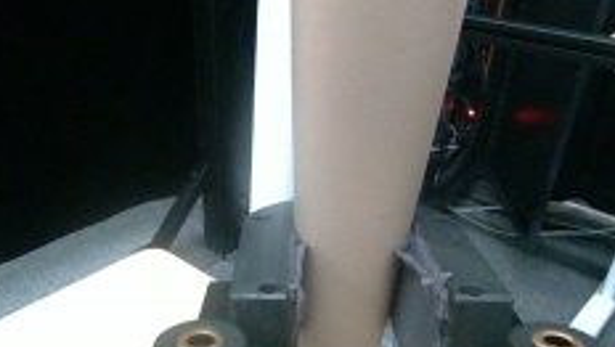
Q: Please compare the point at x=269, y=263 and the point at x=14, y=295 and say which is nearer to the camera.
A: point at x=269, y=263
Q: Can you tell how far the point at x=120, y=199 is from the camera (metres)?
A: 1.67
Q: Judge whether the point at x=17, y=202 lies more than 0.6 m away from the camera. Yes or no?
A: yes
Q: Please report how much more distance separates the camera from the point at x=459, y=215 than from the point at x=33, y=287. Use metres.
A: 0.53
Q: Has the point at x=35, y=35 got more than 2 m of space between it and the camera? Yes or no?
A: no
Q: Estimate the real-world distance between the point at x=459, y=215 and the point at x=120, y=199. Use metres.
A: 1.11
